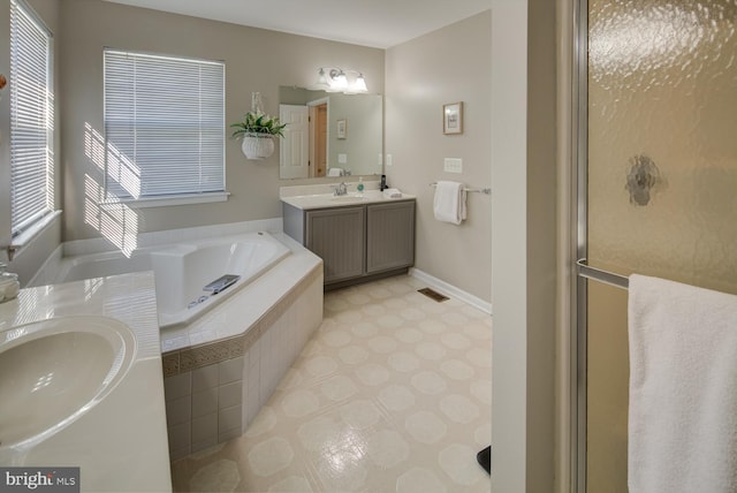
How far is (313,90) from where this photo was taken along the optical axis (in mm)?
4012

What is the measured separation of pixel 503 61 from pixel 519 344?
841mm

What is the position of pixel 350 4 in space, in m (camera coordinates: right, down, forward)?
(-0.14, -1.84, 3.07)

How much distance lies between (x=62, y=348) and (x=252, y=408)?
41.6 inches

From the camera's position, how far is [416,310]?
346 centimetres

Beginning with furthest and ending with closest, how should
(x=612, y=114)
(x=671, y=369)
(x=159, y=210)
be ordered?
(x=159, y=210)
(x=612, y=114)
(x=671, y=369)

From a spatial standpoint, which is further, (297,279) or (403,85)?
(403,85)

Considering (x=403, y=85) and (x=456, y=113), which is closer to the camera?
(x=456, y=113)

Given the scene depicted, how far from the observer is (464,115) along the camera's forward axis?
3480 mm

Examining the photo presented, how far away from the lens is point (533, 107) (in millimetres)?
1136

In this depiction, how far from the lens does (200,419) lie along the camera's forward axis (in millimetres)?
1814

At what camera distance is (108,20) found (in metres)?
3.03

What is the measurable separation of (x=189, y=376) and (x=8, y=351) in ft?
2.51

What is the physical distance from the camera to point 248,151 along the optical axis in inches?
142

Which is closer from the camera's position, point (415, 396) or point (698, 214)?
point (698, 214)

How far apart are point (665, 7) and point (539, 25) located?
0.29 m

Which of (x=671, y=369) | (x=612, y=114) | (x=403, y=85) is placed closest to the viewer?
(x=671, y=369)

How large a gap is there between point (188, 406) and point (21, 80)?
6.22ft

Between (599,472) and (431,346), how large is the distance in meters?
1.68

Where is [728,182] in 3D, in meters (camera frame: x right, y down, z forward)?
(0.74, -0.13, 0.84)

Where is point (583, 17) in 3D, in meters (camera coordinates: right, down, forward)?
(0.58, -0.62, 1.10)

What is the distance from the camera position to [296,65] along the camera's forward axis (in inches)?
153

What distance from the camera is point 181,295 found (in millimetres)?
3150
